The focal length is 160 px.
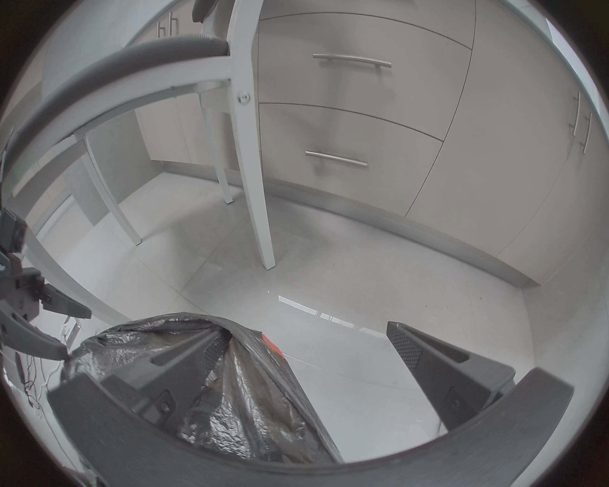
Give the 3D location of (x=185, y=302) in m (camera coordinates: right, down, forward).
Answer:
(-0.285, 0.141, 0.327)

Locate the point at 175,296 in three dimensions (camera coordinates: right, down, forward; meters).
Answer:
(-0.321, 0.131, 0.333)

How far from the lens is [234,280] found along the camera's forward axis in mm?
380

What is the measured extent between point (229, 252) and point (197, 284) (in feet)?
0.392

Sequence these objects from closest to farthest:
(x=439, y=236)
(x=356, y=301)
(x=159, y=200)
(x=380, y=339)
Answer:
(x=380, y=339)
(x=356, y=301)
(x=439, y=236)
(x=159, y=200)

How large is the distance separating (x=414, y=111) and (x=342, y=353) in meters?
0.513

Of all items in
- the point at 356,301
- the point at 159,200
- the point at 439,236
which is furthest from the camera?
the point at 159,200

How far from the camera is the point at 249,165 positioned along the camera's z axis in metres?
0.208

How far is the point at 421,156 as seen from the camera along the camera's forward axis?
294 millimetres

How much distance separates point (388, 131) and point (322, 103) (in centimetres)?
15.9

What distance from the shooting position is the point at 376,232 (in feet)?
1.738

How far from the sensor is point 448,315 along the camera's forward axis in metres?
0.340

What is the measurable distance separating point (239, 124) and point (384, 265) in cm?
46.3

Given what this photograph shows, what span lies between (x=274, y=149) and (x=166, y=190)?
2.062ft

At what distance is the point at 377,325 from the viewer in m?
0.329

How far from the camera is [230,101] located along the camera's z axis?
144mm

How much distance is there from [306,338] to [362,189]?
1.266 ft

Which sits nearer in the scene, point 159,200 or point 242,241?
point 242,241

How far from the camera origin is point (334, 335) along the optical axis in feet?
1.031

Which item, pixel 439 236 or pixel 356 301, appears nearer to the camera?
pixel 356 301

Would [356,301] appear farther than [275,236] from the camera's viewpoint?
No

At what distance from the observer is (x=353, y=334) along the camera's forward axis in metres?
0.317

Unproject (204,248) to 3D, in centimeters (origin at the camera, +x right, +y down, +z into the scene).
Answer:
(-29.6, 1.4, 43.7)
